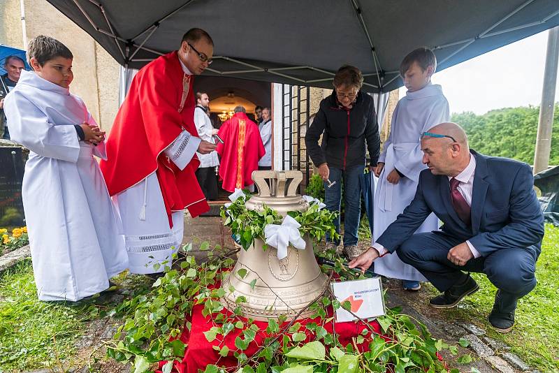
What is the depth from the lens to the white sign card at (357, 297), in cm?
140.0
